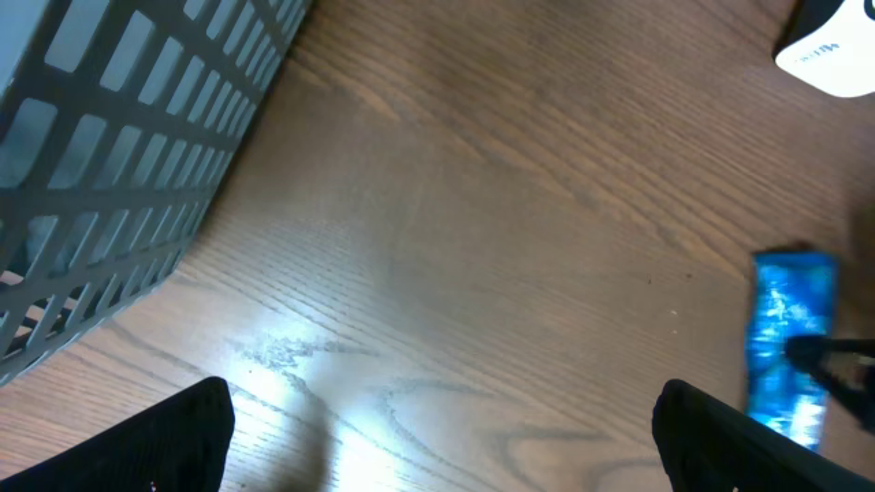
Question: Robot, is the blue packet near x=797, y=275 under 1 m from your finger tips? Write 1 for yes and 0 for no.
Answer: 1

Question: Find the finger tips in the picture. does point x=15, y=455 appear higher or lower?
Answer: lower

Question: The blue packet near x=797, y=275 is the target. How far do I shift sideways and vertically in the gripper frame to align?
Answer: right by 0.323 m, down by 0.126 m

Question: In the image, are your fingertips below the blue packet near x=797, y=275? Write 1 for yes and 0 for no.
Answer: 1

